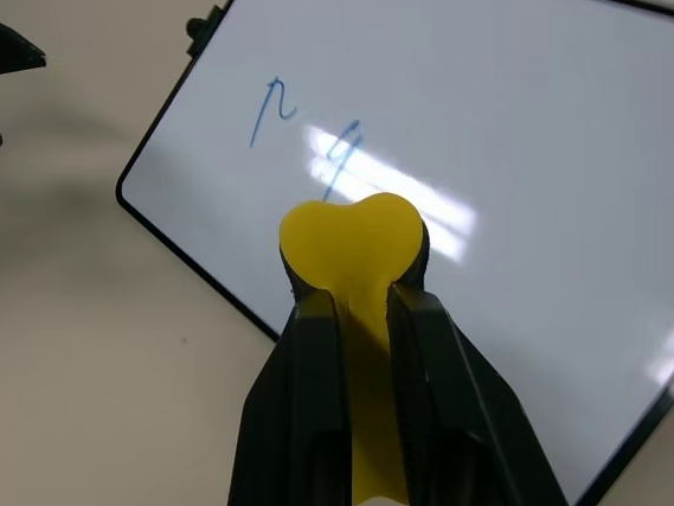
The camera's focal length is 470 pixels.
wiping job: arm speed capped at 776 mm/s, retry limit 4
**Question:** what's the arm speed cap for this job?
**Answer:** 776 mm/s

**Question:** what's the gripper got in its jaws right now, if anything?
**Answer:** a yellow object with a rounded, two-lobed end

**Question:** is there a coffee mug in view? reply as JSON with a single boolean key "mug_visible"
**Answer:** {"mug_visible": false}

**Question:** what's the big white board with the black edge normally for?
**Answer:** It's for writing or drawing on with dry-erase markers that can be wiped off.

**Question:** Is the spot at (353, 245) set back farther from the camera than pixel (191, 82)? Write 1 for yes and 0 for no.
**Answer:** 0

